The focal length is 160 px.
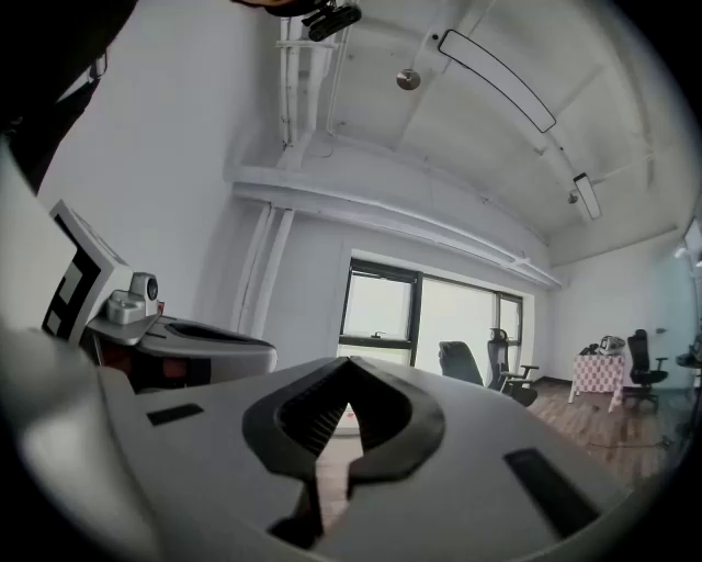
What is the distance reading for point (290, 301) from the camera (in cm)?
134.7

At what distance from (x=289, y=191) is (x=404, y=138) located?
62.28 inches

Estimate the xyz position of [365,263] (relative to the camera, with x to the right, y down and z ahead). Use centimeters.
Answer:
(17.2, -17.1, 183.0)

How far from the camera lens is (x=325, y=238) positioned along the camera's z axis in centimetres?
152.7

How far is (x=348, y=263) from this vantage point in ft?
5.002

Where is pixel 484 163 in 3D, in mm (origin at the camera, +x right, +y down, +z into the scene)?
(1743, -1516, 1534)

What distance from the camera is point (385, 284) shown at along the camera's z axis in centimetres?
185.1

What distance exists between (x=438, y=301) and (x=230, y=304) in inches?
86.25

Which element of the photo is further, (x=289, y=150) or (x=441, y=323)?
(x=441, y=323)

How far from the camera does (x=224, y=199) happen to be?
1043 mm

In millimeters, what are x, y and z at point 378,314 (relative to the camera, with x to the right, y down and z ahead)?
(311, 383, 1764)

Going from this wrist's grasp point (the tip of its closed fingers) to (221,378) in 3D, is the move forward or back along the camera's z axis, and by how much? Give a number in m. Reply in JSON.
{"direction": "back", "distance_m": 0.028}

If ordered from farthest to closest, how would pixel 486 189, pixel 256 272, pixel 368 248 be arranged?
pixel 486 189 > pixel 368 248 > pixel 256 272

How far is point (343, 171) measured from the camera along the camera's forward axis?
1599 millimetres

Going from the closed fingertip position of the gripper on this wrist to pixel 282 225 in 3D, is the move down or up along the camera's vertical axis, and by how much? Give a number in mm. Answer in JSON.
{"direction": "up", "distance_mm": 501}

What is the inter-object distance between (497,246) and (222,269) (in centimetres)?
259.4

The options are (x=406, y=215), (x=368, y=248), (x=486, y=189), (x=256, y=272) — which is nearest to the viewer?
(x=256, y=272)

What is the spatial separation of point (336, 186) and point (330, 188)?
42 mm

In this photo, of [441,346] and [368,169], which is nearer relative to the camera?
[441,346]

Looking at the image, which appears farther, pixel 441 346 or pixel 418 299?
pixel 418 299

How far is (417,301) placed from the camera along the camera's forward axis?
178.7 cm

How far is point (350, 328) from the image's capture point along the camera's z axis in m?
1.676

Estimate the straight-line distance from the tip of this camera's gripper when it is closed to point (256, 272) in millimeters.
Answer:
1276

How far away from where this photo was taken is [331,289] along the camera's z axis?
1448 mm

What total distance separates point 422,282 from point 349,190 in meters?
1.356

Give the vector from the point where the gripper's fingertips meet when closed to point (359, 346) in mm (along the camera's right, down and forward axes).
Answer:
(96, 621, 1488)

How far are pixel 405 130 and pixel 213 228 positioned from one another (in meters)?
2.204
